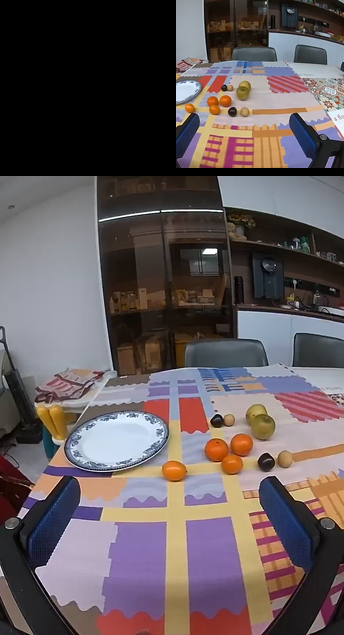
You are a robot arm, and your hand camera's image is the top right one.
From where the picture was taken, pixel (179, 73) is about 1.17 metres away.
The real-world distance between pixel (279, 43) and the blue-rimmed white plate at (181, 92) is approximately 1.18 metres.
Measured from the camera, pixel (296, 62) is 1.01 metres away.
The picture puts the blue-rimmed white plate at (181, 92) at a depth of 0.41 metres.
